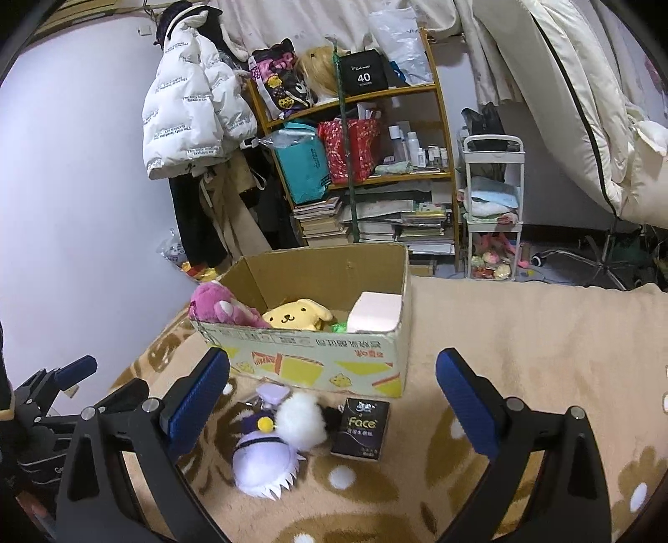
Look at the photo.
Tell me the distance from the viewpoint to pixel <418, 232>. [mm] 1008
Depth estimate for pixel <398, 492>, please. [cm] 17.0
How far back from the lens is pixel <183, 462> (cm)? 22.7
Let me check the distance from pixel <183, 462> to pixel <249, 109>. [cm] 106.7
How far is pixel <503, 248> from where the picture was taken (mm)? 930
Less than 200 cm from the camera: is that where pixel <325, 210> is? Yes.
